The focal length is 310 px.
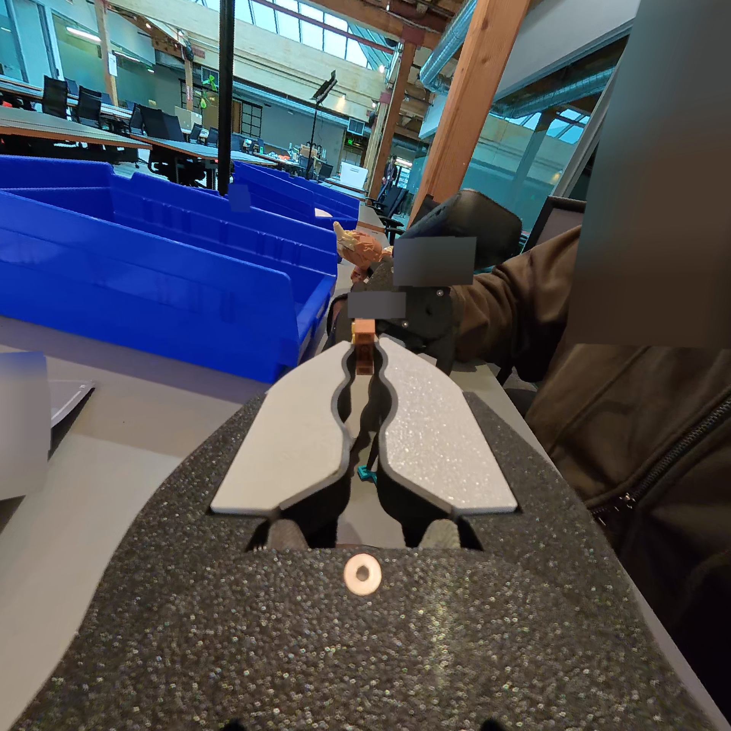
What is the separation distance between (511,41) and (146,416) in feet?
6.248

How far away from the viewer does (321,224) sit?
773 mm

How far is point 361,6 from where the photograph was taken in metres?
4.274

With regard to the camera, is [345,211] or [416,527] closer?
[416,527]

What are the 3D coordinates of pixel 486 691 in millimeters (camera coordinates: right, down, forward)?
(15, 41, 39)

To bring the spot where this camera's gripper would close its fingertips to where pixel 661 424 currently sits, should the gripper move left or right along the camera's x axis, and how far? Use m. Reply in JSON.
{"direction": "right", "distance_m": 0.232}

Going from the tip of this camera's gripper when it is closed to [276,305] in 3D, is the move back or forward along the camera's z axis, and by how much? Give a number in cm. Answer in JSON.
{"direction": "forward", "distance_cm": 7.4}

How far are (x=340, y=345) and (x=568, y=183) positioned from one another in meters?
3.415

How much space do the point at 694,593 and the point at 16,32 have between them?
339.48 inches

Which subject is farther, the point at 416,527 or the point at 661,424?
the point at 661,424

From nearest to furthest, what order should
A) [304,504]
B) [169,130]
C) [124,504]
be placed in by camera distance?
[304,504]
[124,504]
[169,130]

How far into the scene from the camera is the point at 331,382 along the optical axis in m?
0.101

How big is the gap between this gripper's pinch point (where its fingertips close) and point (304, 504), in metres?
0.088

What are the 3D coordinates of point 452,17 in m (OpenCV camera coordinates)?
(1.157, -4.650, 4.096)

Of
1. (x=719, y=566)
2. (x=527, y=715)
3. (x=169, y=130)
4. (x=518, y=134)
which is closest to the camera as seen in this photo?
(x=527, y=715)

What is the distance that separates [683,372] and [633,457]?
0.077 meters

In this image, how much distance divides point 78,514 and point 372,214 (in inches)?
94.67

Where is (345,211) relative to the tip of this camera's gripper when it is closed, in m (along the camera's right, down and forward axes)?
(-0.060, -0.454, 0.779)

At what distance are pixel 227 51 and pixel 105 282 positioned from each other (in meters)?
1.439

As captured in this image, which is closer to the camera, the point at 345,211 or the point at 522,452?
the point at 522,452

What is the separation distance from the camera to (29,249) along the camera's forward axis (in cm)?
21.1

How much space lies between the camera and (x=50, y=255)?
21.2cm

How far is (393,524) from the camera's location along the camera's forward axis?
18.8cm

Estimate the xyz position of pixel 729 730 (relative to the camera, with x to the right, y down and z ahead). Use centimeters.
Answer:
(17.2, 17.2, 14.5)

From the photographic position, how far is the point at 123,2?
471.8 cm

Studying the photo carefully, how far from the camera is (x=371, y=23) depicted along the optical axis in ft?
14.004

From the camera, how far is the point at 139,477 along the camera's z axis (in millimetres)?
171
